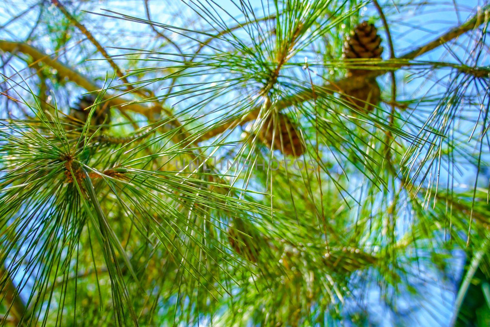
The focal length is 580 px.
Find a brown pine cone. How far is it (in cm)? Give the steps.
Position in the image: (362, 45)
Endpoints: (350, 74), (371, 23)
Apparent size = sqrt((371 - 350)^2 + (74 - 23)^2) = 55 px
True size: about 7.2 cm
Distance from the camera = focal length * true size / apparent size = 580 * 7.2 / 55 = 75.9 cm
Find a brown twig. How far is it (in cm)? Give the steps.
Position in the image: (351, 80)
Endpoints: (202, 139), (484, 19)
Apparent size = sqrt((484 - 202)^2 + (139 - 19)^2) = 306 px
True size: about 37.1 cm
Distance from the camera = focal length * true size / apparent size = 580 * 37.1 / 306 = 70.3 cm
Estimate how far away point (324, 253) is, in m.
0.72
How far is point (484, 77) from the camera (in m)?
0.57
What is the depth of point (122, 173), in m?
0.51
